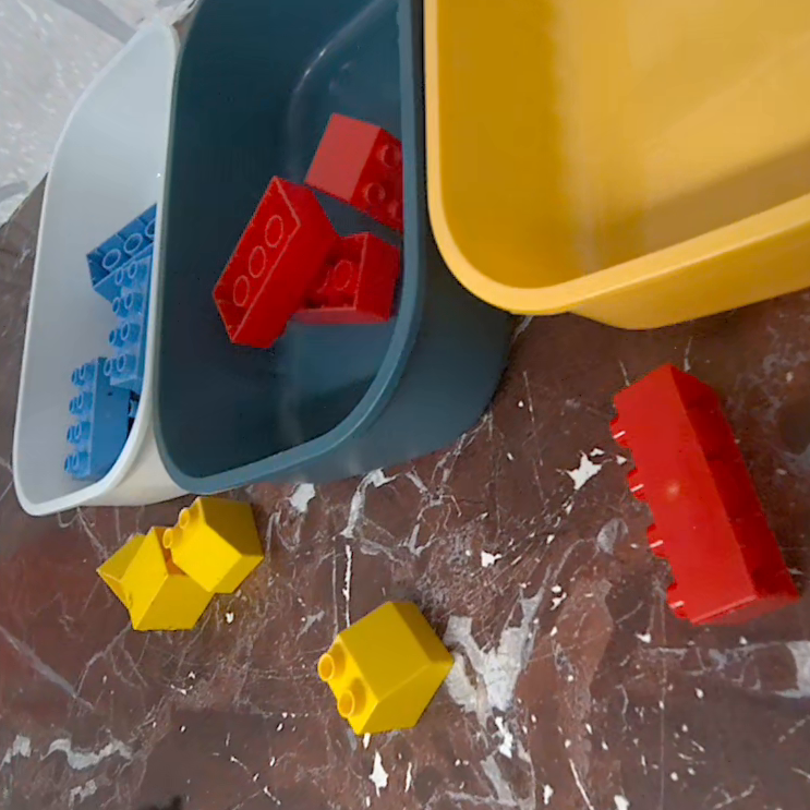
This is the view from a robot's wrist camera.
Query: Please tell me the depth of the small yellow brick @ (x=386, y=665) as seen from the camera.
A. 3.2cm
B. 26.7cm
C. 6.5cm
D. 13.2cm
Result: B
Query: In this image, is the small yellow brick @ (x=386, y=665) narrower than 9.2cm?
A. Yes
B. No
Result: A
